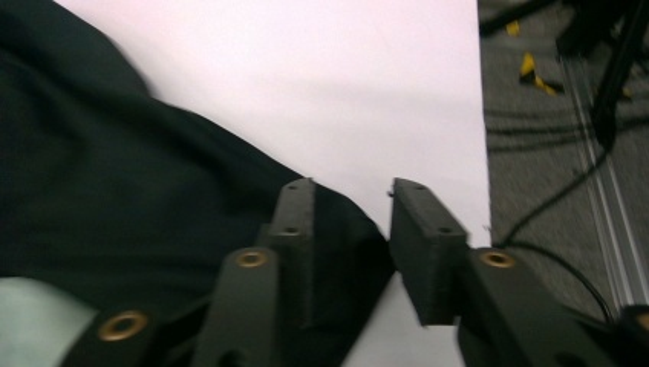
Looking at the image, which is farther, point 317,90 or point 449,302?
point 317,90

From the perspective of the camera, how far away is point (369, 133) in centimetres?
15.4

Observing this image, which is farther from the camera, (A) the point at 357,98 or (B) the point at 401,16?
(B) the point at 401,16

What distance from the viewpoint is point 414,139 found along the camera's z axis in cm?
15.3

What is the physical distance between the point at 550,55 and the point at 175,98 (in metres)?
1.32

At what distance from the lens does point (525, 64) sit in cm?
108.5

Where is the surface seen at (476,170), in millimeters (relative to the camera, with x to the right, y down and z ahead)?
(68, -6, 146)

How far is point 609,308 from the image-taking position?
2.387ft

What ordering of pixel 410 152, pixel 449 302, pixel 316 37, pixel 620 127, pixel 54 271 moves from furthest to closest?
1. pixel 620 127
2. pixel 316 37
3. pixel 410 152
4. pixel 54 271
5. pixel 449 302

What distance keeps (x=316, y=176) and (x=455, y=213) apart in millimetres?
60

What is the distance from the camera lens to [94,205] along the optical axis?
124mm

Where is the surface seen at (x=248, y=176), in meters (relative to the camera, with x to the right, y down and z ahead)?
(-0.031, -0.003, 0.138)

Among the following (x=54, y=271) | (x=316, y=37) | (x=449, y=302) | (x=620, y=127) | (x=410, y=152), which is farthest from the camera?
(x=620, y=127)

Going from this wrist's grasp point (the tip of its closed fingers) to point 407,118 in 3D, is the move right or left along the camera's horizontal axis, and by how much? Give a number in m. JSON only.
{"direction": "right", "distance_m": 0.031}

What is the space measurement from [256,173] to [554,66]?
4.237ft

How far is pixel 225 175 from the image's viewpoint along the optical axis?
14.0cm

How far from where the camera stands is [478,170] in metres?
0.15

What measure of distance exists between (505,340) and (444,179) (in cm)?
9.8

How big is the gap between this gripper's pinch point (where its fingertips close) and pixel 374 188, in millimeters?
31

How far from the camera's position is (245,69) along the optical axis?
17.2 cm

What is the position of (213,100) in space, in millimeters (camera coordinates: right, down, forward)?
(-54, -41, 162)

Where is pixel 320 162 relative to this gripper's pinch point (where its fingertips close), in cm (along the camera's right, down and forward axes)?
(-1.0, -1.5, 3.4)

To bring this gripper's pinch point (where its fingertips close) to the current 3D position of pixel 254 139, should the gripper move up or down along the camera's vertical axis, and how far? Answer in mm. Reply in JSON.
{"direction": "up", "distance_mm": 26}

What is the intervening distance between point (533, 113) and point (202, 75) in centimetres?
108.5

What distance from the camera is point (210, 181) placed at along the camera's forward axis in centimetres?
14.0

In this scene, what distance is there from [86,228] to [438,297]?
11.7 cm

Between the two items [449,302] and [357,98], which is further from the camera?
[357,98]
